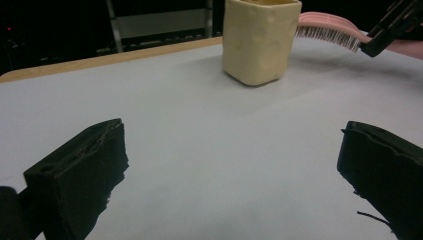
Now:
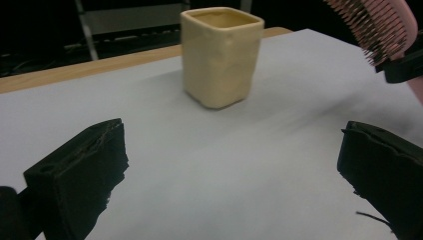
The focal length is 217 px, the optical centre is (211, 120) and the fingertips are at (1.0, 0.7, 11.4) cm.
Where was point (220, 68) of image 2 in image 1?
[262, 44]
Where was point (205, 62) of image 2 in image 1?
[247, 39]
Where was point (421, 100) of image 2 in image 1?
out of view
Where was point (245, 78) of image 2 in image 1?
[283, 56]
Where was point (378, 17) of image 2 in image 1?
out of view
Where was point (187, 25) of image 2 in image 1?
[232, 7]
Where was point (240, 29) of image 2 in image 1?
[282, 7]
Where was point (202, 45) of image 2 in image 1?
[246, 23]
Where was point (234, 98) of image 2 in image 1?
[272, 76]
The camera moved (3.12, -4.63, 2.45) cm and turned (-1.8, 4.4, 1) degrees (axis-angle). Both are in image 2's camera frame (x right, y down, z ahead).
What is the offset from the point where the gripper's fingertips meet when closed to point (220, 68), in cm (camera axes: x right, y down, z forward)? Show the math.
In image 1: (262, 44)
Lens distortion: small
Without the rotation = (262, 44) rotated by (1.8, -4.4, -1) degrees = (244, 37)
Shift in y = 37 - 68 = -31 px
Pixels from centre = 37 - 120 = -83 px
Depth = (focal length × move down - pixels from centre × move ahead) / shift = (217 × (-4.63) - (-83) × 2.45) / (-31) = (-1004.71 - (-203.35)) / (-31) = -801.36 / (-31) = 25.9 cm
Right of the camera = (x - centre x) × depth / focal length = (220 - 211) × 25.9 / 217 = 1.1 cm
Down from the camera = (y - centre y) × depth / focal length = (68 - 120) × 25.9 / 217 = -6.2 cm
From the fingertips = (right, down, depth) - fingertips = (1.1, -6.2, 25.9) - (1.0, 0.7, 11.4) = (0.1, -6.9, 14.5) cm
Would closing now pinch that exact spot? no
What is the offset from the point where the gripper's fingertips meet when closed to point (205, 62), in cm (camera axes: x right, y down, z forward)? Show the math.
In image 1: (247, 39)
Lens distortion: small
Without the rotation = (247, 39) rotated by (1.8, -4.4, -1) degrees = (229, 31)
Shift in y = 31 - 62 = -31 px
Pixels from centre = 31 - 120 = -89 px
Depth = (focal length × move down - pixels from centre × move ahead) / shift = (217 × (-4.63) - (-89) × 2.45) / (-31) = (-1004.71 - (-218.05)) / (-31) = -786.66 / (-31) = 25.4 cm
Right of the camera = (x - centre x) × depth / focal length = (205 - 211) × 25.4 / 217 = -0.7 cm
Down from the camera = (y - centre y) × depth / focal length = (62 - 120) × 25.4 / 217 = -6.8 cm
From the fingertips = (right, down, depth) - fingertips = (-0.7, -6.8, 25.4) - (1.0, 0.7, 11.4) = (-1.7, -7.5, 14.0) cm
Would closing now pinch that exact spot? no
